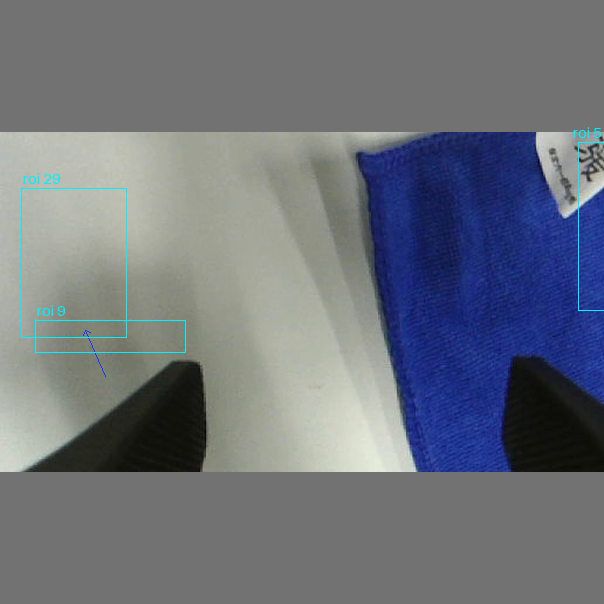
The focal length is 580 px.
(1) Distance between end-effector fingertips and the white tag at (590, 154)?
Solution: 9.5 cm.
